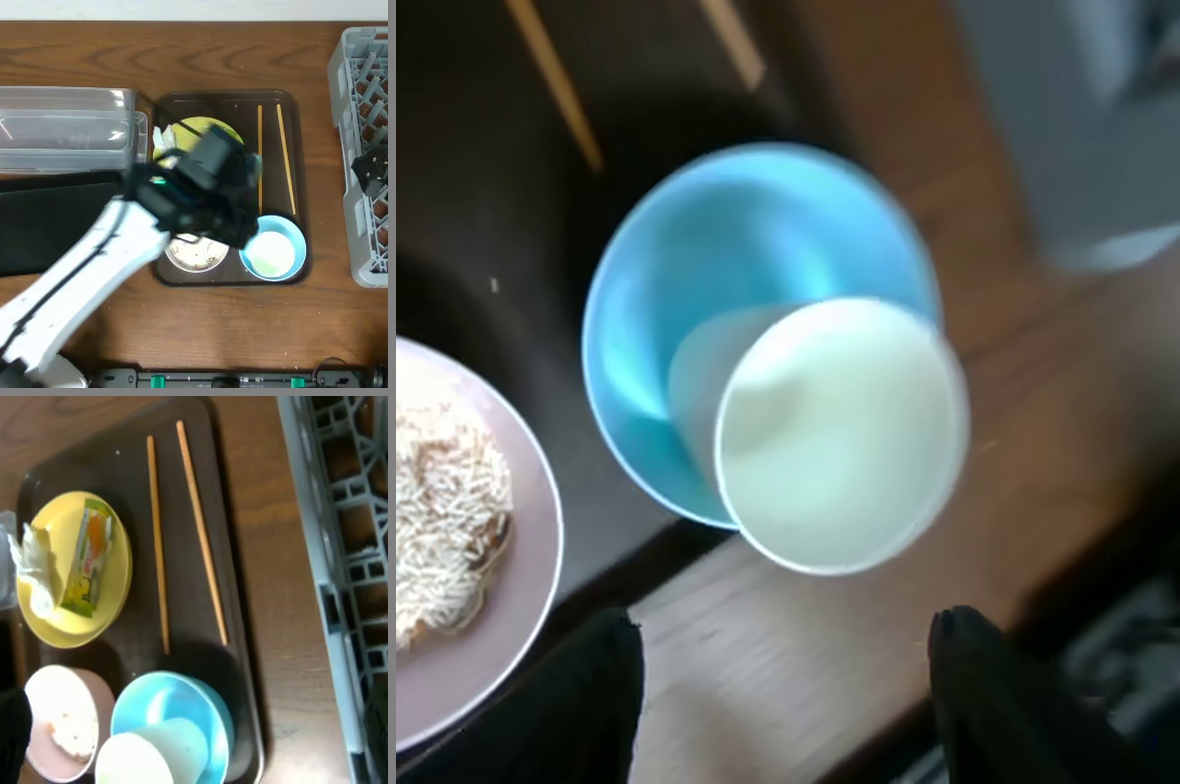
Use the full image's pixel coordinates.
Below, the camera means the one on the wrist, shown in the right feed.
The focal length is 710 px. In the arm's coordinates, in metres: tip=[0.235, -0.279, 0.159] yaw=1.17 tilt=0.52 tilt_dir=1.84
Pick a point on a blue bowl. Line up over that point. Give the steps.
Blue bowl: pixel (649, 284)
Going straight down, the gripper lands at: (604, 452)
Offset right in the image ≈ 0.022 m
Offset up in the image ≈ 0.050 m
Image right, in the arm's axes = (cos(yaw), sin(yaw)) = (cos(1.17), sin(1.17)) = (0.390, 0.921)
Image up, in the arm's axes = (-sin(yaw), cos(yaw)) = (-0.921, 0.390)
Move = offset right · image right + offset up · image up = 0.022 · (0.390, 0.921) + 0.050 · (-0.921, 0.390) = (-0.037, 0.040) m
New position = tip + move = (0.235, -0.279) + (-0.037, 0.040) = (0.198, -0.239) m
Distance to move = √((-0.037)² + 0.040²) = 0.054 m
Lined up to begin with (within 0.02 m)? 0.054 ≥ 0.02, so no
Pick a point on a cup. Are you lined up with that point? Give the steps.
Cup: pixel (841, 436)
Going straight down, the gripper lands at: (604, 452)
Offset right in the image ≈ 0.065 m
Offset up in the image ≈ 0.005 m
Image right, in the arm's axes = (cos(yaw), sin(yaw)) = (cos(1.17), sin(1.17)) = (0.390, 0.921)
Image up, in the arm's axes = (-sin(yaw), cos(yaw)) = (-0.921, 0.390)
Move = offset right · image right + offset up · image up = 0.065 · (0.390, 0.921) + 0.005 · (-0.921, 0.390) = (0.021, 0.062) m
New position = tip + move = (0.235, -0.279) + (0.021, 0.062) = (0.256, -0.217) m
Distance to move = √(0.021² + 0.062²) = 0.065 m
Lined up (within 0.02 m)? 0.065 ≥ 0.02, so no
